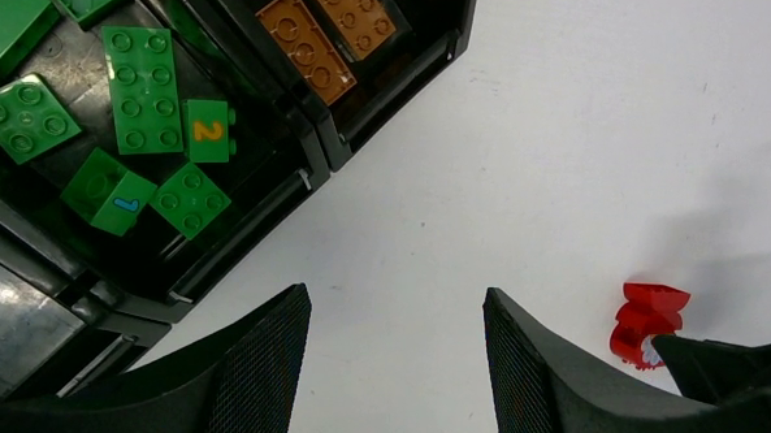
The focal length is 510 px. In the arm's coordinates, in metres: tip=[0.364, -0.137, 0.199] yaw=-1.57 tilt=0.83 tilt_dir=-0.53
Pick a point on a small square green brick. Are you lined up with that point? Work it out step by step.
Small square green brick: at (189, 200)
Going straight down, the gripper lands at: (272, 218)
Offset right in the image ~ -0.041 m
Offset up in the image ~ 0.010 m
Image right, in the arm's axes = (cos(yaw), sin(yaw)) = (cos(-1.57), sin(-1.57)) = (0.001, -1.000)
Image up, in the arm's axes = (-sin(yaw), cos(yaw)) = (1.000, 0.001)
Move = offset right * image right + offset up * image up = -0.041 * (0.001, -1.000) + 0.010 * (1.000, 0.001) = (0.010, 0.041) m
Target = tip + move = (0.364, -0.137) + (0.010, 0.041) = (0.374, -0.096) m
Length of the move = sqrt(0.010**2 + 0.041**2) = 0.042 m
Lined up (within 0.02 m)? 0.042 >= 0.02, so no
